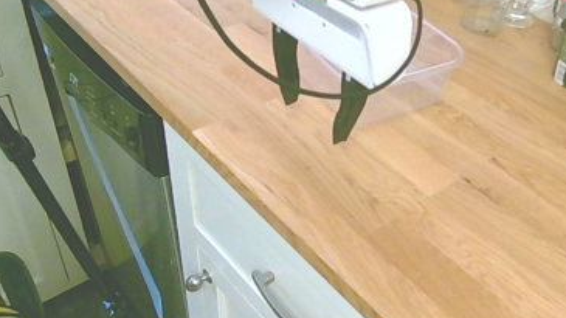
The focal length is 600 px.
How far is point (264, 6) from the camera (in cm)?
61.6
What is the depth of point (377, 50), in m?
0.509
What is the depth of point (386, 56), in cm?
51.7
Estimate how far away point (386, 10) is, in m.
0.506
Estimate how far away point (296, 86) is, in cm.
66.8
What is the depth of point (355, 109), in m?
0.601
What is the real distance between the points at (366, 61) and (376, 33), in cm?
3.5
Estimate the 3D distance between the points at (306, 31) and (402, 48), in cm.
10.6
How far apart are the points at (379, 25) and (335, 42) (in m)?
0.066
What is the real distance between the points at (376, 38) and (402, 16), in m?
0.033
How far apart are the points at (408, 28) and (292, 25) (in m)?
0.130
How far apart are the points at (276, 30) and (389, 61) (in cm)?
16.2
